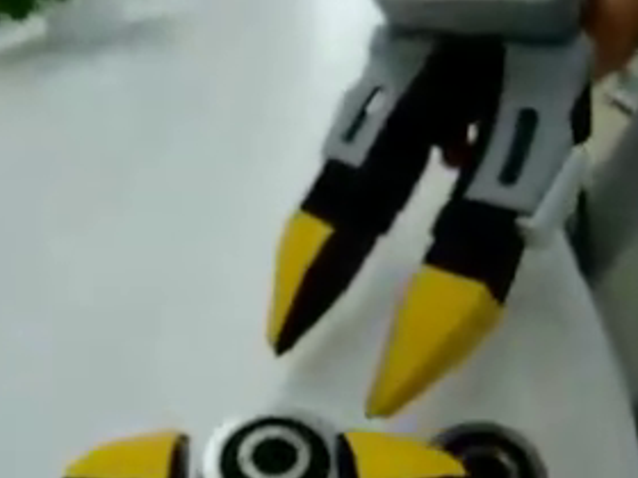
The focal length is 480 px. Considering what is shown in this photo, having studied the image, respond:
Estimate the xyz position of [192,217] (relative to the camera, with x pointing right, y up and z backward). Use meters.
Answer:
(-0.070, 0.012, -0.262)

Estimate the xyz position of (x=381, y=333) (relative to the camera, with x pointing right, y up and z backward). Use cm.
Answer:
(2.6, -3.9, -19.7)

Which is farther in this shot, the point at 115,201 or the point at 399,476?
the point at 115,201

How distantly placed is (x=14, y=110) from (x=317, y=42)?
0.417 m

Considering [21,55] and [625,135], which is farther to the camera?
[21,55]

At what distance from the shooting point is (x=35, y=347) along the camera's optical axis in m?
0.174

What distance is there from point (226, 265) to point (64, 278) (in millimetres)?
80

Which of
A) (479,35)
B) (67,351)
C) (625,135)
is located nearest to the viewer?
(479,35)

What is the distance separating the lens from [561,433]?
0.154 m

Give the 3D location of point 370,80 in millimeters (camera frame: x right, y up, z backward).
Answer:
(20, 59, -176)

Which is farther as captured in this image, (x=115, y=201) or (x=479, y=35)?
(x=115, y=201)

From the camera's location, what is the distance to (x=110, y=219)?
0.256 meters

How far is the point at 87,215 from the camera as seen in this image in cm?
25.8

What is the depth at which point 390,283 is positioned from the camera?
8.81 inches

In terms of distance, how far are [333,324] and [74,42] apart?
2.346 ft

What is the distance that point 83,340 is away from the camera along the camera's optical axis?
0.593 ft

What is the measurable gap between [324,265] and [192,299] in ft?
0.247

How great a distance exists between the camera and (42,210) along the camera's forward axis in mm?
261

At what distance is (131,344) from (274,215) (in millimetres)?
115

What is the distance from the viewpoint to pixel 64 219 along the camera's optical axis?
254 millimetres

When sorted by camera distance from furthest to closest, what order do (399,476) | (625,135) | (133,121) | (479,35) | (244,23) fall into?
(244,23)
(133,121)
(625,135)
(479,35)
(399,476)

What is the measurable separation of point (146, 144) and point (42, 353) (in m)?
0.208

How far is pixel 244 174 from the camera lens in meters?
0.306
